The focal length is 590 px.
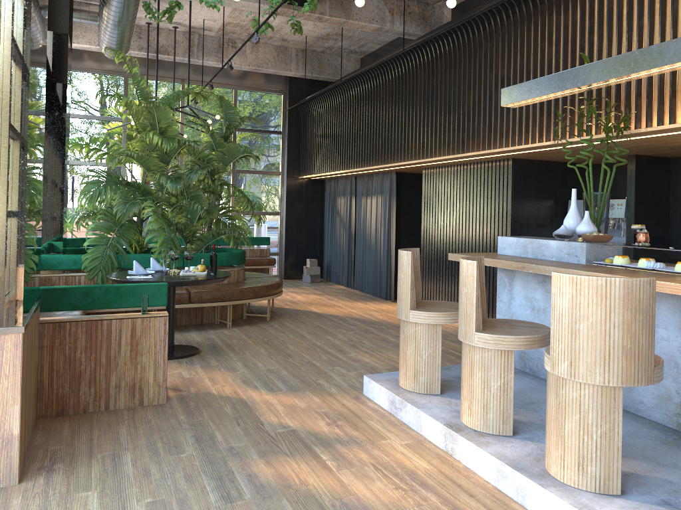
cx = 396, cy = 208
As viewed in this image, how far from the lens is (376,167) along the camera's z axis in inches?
338

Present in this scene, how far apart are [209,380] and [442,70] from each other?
4.39 meters

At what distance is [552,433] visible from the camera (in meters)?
2.81

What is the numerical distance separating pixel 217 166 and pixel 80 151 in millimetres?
1721

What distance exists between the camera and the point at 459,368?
473 cm

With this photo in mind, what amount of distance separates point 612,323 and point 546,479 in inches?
32.3

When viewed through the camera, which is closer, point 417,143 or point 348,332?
point 348,332

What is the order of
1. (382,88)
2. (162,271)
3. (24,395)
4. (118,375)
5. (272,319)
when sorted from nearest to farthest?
(24,395)
(118,375)
(162,271)
(272,319)
(382,88)

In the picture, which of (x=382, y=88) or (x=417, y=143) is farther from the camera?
(x=382, y=88)

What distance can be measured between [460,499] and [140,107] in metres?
6.11

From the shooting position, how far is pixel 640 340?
2.61 meters

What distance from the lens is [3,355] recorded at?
2878mm

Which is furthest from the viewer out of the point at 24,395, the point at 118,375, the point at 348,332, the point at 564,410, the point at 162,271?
the point at 348,332

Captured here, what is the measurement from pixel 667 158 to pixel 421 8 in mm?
4145

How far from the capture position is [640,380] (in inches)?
103

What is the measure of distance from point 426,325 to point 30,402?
2419mm

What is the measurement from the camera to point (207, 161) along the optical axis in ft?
26.0

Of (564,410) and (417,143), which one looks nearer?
(564,410)

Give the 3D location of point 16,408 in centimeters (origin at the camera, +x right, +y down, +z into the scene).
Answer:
(-187, 99, 290)

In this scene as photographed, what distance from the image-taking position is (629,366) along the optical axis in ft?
8.52

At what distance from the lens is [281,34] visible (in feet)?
33.7

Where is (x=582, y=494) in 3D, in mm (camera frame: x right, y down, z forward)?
(830, 1276, 2626)

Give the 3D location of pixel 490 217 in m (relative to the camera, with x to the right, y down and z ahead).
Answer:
(1.11, 0.11, 6.99)
